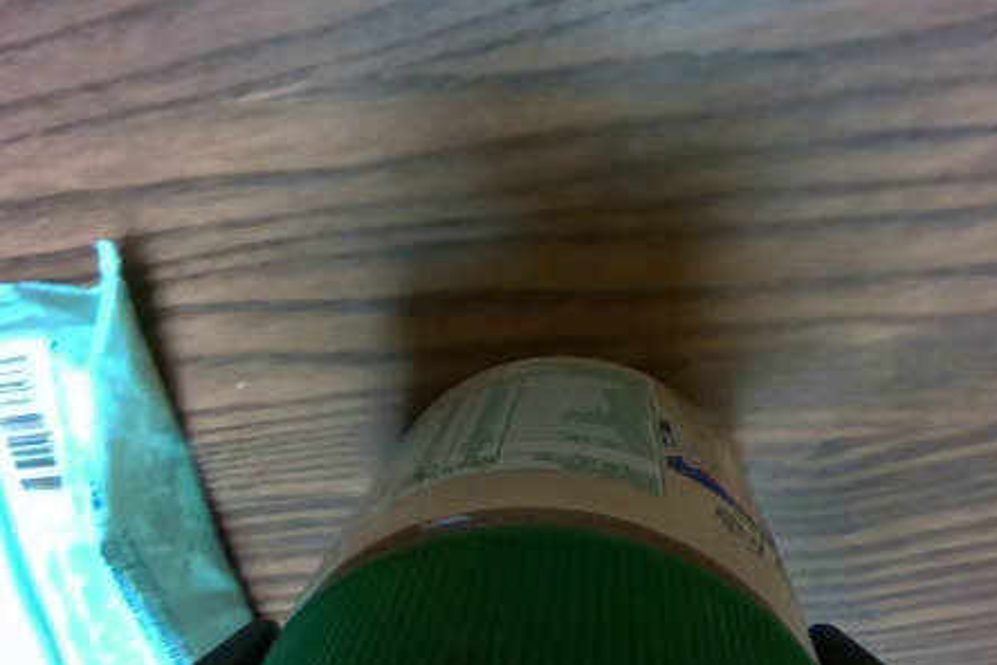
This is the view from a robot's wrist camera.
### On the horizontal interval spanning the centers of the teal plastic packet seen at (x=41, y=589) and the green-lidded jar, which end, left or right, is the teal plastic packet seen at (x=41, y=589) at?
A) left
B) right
A

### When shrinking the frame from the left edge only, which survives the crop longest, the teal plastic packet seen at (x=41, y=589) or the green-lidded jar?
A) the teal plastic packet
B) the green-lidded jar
B

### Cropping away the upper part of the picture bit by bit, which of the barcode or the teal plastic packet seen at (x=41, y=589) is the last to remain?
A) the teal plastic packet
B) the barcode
A

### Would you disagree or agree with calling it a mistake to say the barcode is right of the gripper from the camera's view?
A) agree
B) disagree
A

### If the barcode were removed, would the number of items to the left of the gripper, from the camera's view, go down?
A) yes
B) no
A

